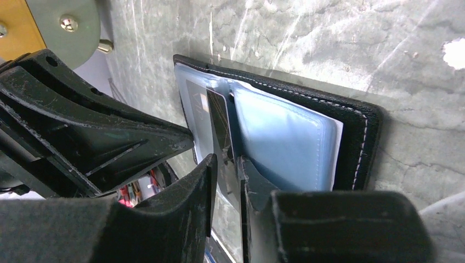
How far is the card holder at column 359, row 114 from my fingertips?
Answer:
9.0 cm
